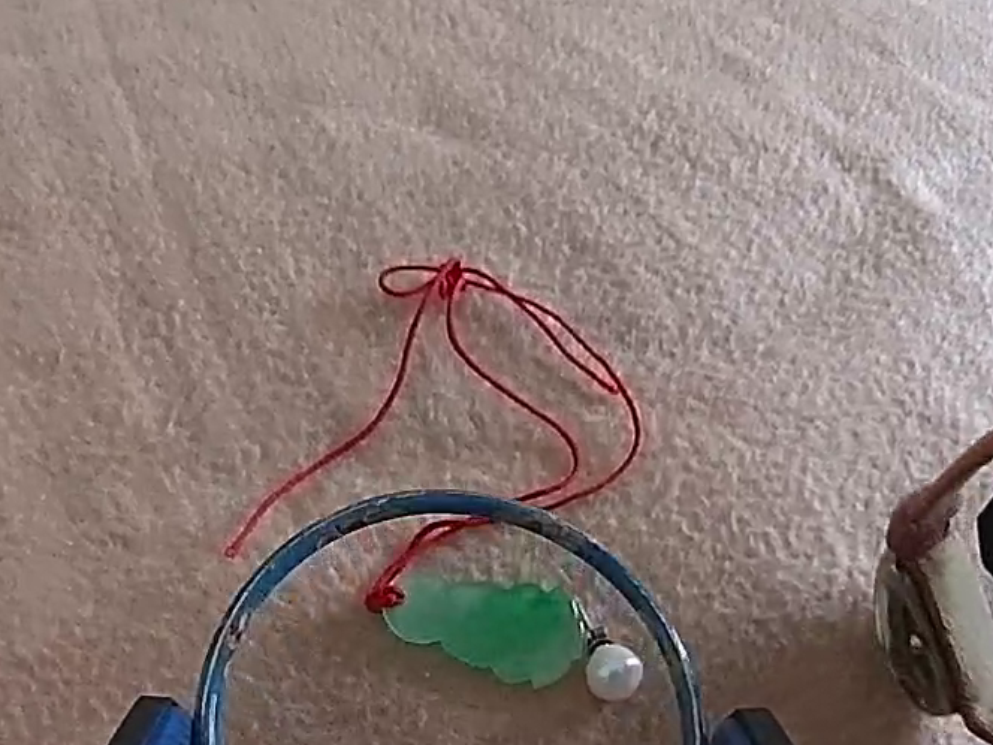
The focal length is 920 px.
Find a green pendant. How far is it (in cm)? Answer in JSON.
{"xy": [519, 633], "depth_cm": 14.5}
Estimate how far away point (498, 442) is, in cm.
16.5
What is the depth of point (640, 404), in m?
0.171
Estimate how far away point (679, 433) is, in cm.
16.8
